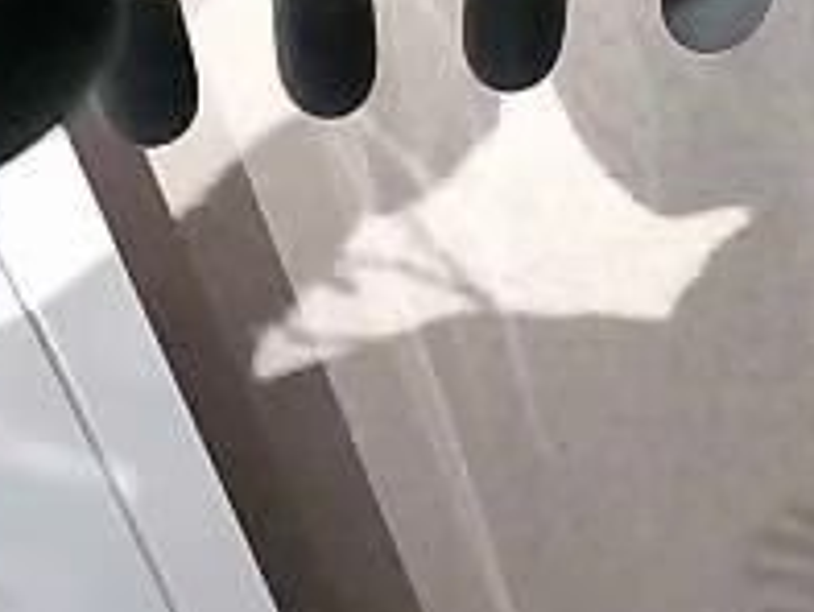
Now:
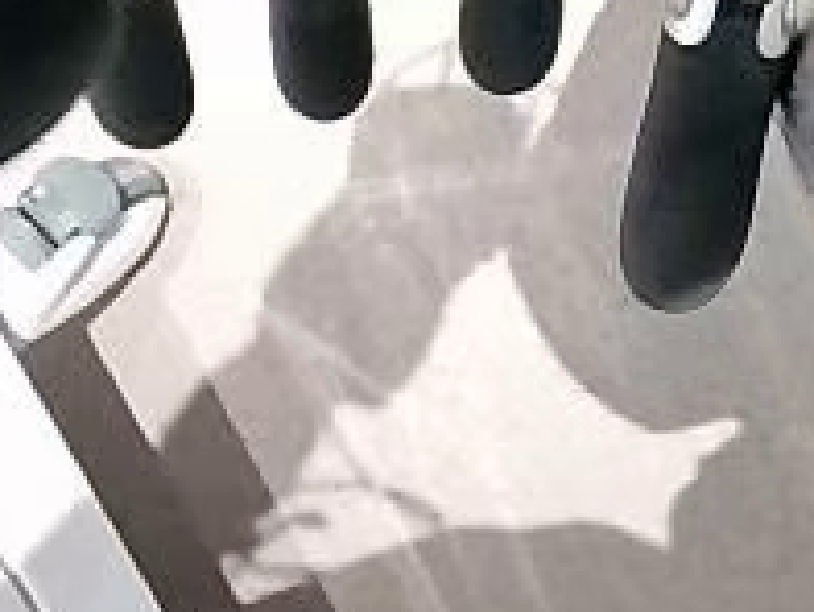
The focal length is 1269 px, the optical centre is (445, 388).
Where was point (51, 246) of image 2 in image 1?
out of view
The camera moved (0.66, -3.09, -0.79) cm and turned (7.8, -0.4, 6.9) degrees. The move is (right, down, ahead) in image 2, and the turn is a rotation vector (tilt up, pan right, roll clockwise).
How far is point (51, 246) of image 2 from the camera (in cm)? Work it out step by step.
In image 1: out of view, so can't triangulate
Depth by eye ≈ 64.9 cm
